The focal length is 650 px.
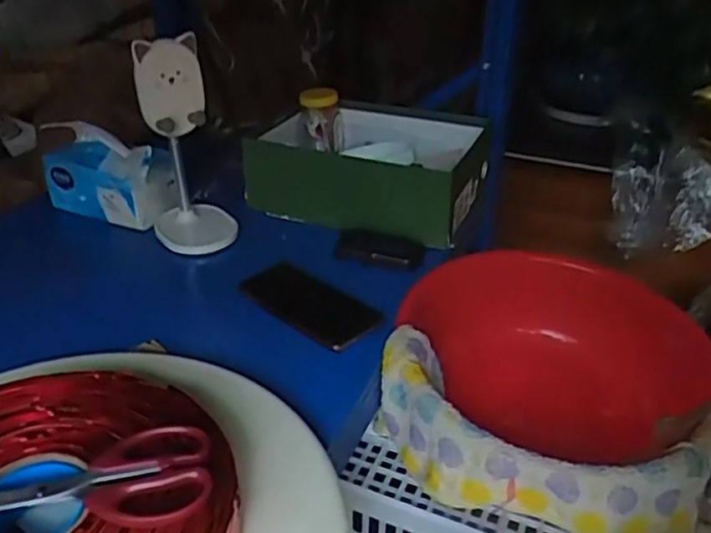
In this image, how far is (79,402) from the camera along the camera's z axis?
20.01 inches

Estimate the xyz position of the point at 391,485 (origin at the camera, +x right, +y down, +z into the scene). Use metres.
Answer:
(0.037, 0.228, 0.673)

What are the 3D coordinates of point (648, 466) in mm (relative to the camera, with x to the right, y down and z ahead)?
(244, 167, 539)

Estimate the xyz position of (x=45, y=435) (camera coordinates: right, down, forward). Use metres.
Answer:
(-0.231, 0.126, 0.482)

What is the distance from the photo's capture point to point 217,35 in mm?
1426

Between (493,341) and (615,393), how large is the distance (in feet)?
0.539

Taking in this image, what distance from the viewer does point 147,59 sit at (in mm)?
747

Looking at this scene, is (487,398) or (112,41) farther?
(112,41)

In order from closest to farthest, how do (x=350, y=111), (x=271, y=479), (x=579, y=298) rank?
(x=271, y=479) < (x=579, y=298) < (x=350, y=111)

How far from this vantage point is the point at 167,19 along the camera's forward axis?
1.166m

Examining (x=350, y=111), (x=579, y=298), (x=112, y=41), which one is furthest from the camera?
(x=112, y=41)

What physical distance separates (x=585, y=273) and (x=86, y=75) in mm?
964

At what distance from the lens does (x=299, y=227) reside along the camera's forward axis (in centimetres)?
90.2

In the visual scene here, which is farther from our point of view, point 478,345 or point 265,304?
point 478,345

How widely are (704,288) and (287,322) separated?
3.278 ft

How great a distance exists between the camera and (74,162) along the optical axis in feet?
2.956

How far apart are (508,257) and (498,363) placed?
13.5 cm

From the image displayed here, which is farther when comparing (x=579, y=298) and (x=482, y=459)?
(x=579, y=298)

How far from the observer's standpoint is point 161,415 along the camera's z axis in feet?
1.618

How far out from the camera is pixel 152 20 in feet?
3.956

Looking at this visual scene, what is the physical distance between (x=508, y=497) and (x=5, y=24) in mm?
1400

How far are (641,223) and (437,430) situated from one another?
0.996 m

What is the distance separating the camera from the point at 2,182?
1116mm
